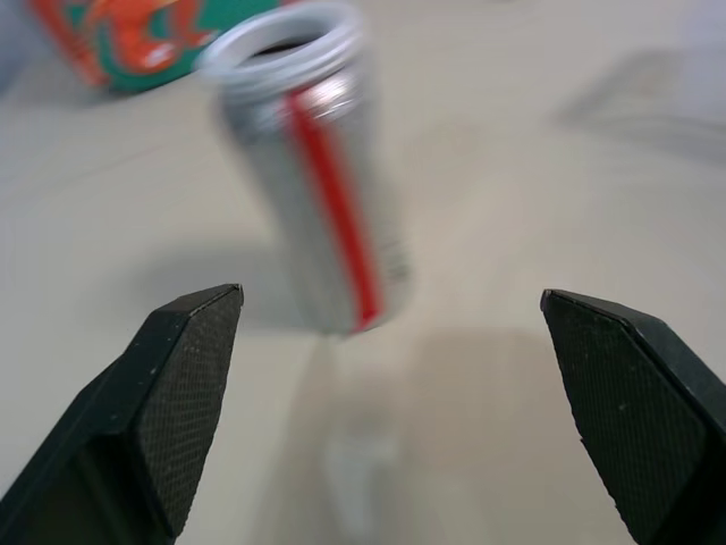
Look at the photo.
[request] Would pixel (675, 425) be farther from the viewpoint than pixel (330, 460)? Reply YES or NO.
[reply] NO
[request] What's the spatial distance between pixel (197, 305) and pixel (323, 376)? (Unit: cm) Number only.
[reply] 9.8
[request] How far away does pixel (323, 376) sit from the point where this was shot? (Unit: cm) Number only.
[reply] 16.9
[request] Find the distance between pixel (197, 305) and the camera. (Unit: cm) Number only.
[reply] 7.8
[request] So how far away from us is pixel (112, 493) in this picture? (Unit: cm) Number only.
[reply] 5.8
[request] i need the depth for pixel (359, 283)
(Unit: cm) Number only.
[reply] 15.5
